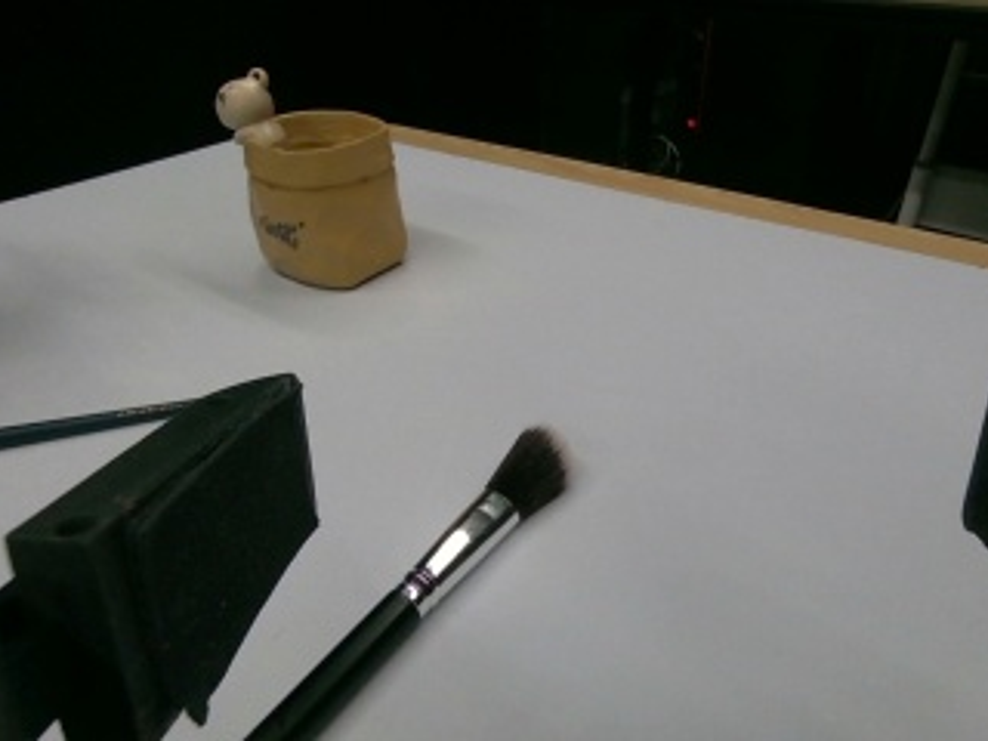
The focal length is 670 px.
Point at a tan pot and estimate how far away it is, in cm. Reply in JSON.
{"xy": [325, 196], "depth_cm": 33.5}
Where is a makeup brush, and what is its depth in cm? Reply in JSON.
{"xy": [529, 480], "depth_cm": 22.3}
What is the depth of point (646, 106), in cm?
193.2
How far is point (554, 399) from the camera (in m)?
0.282
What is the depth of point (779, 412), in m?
0.273
